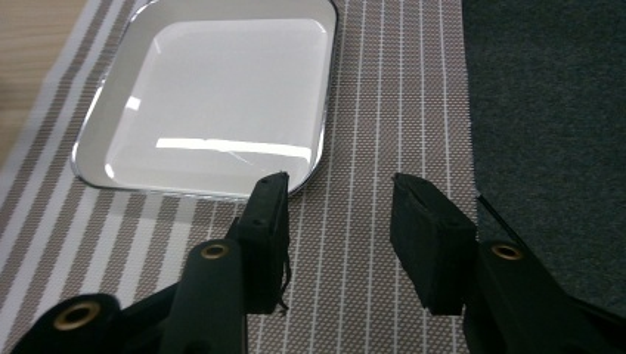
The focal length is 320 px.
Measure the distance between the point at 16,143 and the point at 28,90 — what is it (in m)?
0.048

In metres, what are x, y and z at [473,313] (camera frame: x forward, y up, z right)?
(0.067, -0.029, 0.034)

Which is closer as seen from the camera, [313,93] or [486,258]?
[486,258]

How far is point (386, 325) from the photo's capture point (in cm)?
14.8

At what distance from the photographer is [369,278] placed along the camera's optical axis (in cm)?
15.7

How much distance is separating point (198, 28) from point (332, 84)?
0.119 meters

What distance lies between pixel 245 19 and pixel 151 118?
10.0 centimetres

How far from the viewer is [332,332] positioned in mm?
151

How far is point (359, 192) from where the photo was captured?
174 millimetres

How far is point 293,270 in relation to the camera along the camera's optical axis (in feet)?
0.538

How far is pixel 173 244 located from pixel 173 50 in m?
0.145

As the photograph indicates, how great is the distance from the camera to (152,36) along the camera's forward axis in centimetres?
24.0

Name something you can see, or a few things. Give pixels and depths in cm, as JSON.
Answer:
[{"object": "tray", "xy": [213, 89], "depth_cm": 21.7}]

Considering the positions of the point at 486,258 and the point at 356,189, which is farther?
the point at 356,189

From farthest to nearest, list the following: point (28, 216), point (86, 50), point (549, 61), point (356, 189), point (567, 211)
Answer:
point (549, 61)
point (567, 211)
point (86, 50)
point (28, 216)
point (356, 189)

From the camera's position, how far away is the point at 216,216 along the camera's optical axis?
0.596 feet

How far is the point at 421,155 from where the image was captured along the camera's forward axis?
0.177 meters

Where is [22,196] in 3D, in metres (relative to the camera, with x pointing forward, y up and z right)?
(0.208, -0.013, -0.189)
